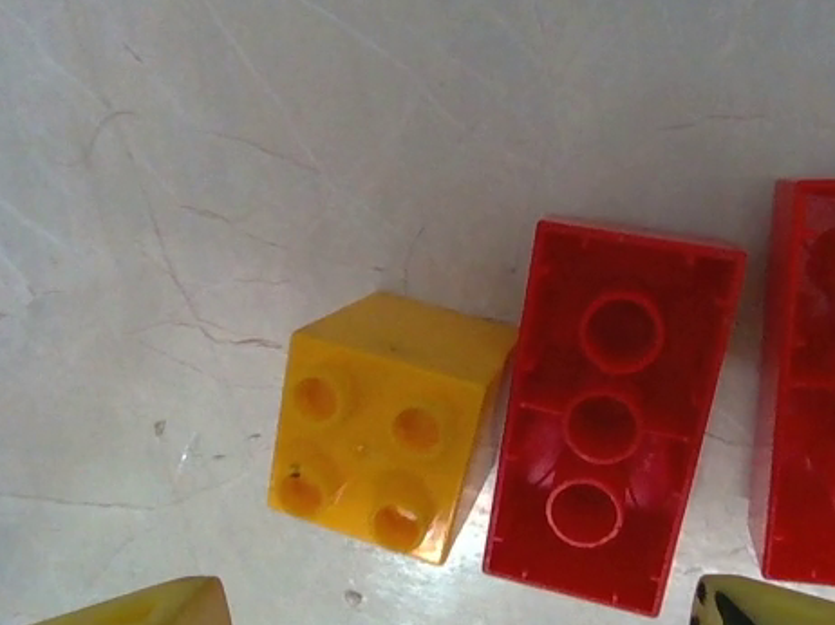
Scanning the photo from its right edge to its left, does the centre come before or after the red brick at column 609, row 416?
after
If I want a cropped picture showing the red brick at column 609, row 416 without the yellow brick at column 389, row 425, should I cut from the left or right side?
left
